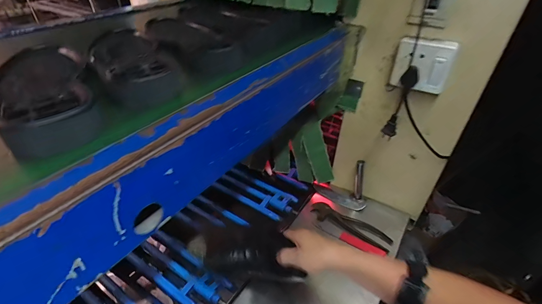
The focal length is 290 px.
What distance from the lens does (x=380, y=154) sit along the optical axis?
2.262 feet

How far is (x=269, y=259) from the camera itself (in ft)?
1.680

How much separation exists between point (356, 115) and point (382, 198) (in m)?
0.248

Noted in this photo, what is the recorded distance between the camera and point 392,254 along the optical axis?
0.623 metres

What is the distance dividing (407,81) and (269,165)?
1.482ft

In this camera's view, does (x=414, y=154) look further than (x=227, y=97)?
Yes

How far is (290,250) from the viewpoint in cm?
47.6

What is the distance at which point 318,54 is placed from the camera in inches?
16.82

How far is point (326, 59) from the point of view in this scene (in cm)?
44.9

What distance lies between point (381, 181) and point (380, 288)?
35.7cm

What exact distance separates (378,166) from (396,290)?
35.1 cm

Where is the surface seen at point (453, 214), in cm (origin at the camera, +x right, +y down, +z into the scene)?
(81.0, 27.8, 127.2)

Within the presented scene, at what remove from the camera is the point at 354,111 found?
0.648 meters

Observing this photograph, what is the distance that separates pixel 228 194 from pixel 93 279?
2.015 ft

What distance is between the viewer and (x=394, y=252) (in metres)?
0.628

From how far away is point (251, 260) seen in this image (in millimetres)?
525

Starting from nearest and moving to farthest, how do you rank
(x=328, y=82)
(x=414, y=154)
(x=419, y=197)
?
1. (x=328, y=82)
2. (x=414, y=154)
3. (x=419, y=197)

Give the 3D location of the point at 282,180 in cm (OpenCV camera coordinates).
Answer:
(3.7, 8.9, 88.6)

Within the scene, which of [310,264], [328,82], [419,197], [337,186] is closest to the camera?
[310,264]

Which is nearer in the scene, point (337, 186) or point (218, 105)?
point (218, 105)

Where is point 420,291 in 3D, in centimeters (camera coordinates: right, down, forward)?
(20.4, 19.1, 39.2)

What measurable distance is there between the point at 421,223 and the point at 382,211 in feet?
2.427
